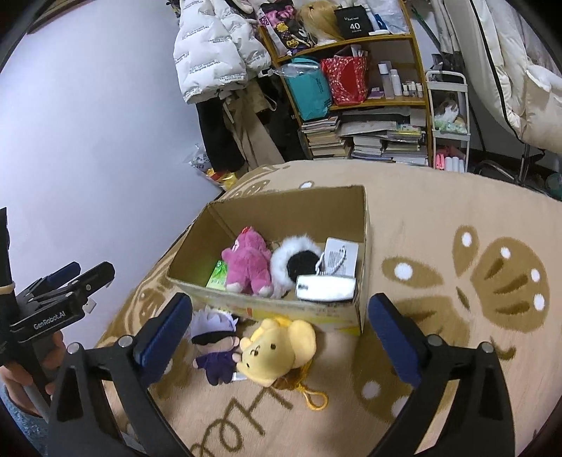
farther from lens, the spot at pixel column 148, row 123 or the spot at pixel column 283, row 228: The spot at pixel column 148, row 123.
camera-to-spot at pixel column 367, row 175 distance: 44.3 cm.
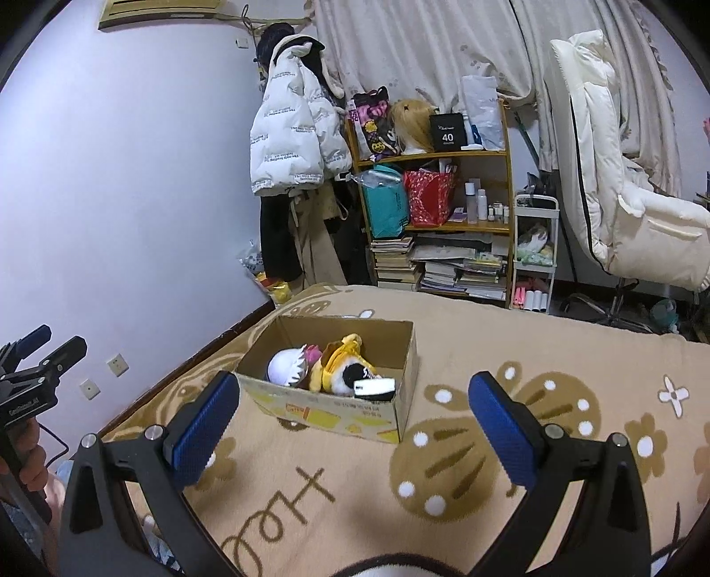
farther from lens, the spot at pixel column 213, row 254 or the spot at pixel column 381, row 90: The spot at pixel column 213, row 254.
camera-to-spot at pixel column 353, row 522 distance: 24.8 cm.
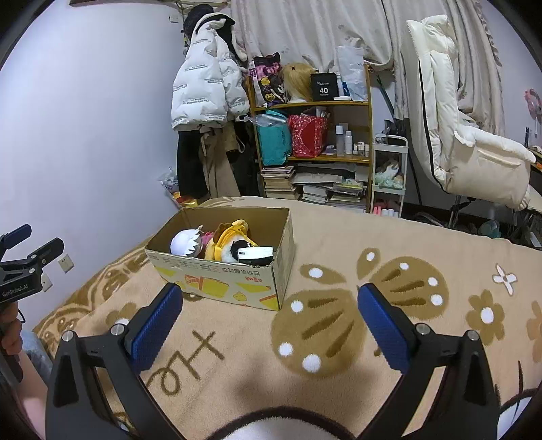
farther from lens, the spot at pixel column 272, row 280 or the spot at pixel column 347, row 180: The spot at pixel column 347, row 180.
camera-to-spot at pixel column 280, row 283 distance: 32.0 cm.
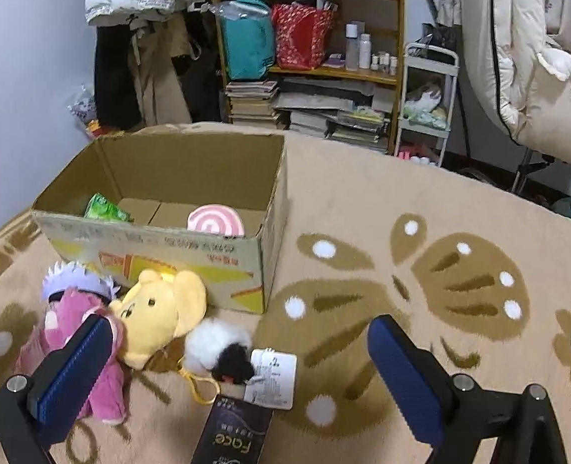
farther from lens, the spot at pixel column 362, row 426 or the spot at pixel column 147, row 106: The spot at pixel column 147, row 106.
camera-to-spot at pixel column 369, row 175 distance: 48.0 cm.
